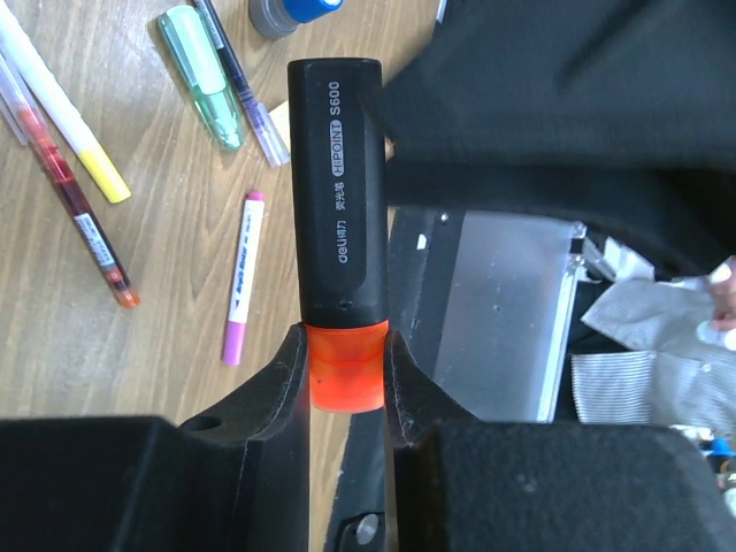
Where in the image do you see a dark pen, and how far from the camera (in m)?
[242,86], 0.301 m

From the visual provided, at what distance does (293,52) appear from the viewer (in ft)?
1.111

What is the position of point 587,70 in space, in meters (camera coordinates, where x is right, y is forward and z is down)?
(0.040, 0.082, -0.039)

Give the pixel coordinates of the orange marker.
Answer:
[336,196]

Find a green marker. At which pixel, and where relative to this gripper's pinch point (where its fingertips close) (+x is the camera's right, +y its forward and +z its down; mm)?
(201, 75), offset (-98, 125, -145)

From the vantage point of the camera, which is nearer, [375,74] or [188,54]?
[375,74]

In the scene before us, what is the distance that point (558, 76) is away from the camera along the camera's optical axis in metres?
0.082

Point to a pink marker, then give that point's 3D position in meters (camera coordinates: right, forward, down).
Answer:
(242, 282), at (-0.091, 0.317, 0.001)

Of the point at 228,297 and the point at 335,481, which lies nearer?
the point at 335,481

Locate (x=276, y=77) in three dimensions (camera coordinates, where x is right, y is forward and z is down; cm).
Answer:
(-7.0, 33.0, -15.0)

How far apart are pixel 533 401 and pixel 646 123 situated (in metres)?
0.782

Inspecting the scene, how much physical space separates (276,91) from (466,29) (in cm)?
28.0

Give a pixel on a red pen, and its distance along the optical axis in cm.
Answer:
(81, 213), 23.8 cm

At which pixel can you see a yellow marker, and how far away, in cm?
[69, 121], 22.8 cm

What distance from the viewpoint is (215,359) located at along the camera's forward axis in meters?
0.317

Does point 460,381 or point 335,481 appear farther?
point 460,381

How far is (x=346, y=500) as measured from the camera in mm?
55

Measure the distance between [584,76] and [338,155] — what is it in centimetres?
6.1

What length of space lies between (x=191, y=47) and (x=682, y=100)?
27.0cm

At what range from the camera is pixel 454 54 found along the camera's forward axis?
0.271ft

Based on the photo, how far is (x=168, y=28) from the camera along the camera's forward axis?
0.851 feet

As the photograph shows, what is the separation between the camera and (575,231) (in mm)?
828

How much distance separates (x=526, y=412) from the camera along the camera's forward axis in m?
0.769
